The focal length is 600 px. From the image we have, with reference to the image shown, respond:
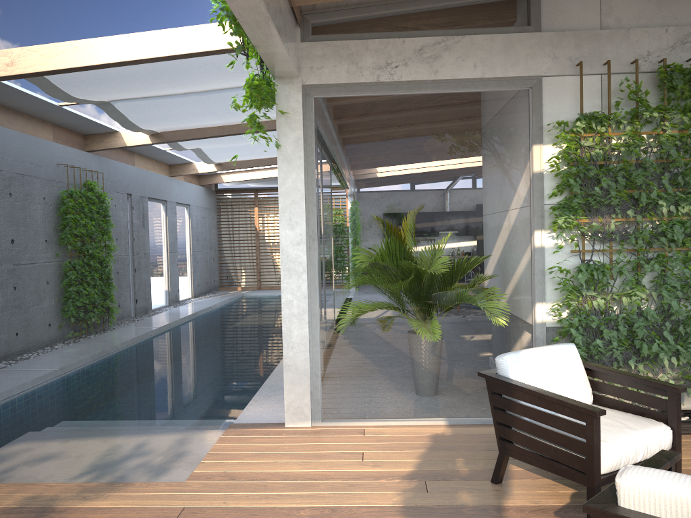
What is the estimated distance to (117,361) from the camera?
7.93 meters

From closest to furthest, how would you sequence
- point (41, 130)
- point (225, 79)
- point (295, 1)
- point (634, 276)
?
point (295, 1) → point (634, 276) → point (225, 79) → point (41, 130)

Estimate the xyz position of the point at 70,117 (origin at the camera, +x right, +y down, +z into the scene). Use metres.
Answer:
(-4.13, -2.13, 9.00)

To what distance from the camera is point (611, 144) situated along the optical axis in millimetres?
4397

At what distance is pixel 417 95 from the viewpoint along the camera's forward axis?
4.61 meters

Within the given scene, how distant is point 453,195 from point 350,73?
1.22m

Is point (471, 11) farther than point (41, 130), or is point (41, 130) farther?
point (41, 130)

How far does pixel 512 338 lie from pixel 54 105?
22.9 feet

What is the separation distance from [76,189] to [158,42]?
4.67 metres

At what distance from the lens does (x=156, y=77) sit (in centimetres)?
692

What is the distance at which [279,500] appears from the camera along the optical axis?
336cm

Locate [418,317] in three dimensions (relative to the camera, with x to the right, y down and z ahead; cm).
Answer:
(57, 45, 466)

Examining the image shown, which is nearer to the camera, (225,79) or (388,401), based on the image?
(388,401)

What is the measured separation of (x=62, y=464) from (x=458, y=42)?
4.12 meters

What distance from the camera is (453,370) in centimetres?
466

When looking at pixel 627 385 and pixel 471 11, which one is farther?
pixel 471 11

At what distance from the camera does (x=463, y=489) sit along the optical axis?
11.3ft

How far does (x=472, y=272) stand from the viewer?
4633mm

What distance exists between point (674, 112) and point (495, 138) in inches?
48.8

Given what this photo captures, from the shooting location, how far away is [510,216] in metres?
4.60

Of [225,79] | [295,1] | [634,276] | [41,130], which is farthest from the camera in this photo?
[41,130]

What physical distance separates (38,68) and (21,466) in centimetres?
396

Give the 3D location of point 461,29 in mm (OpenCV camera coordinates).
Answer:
(882, -1742, 4536)
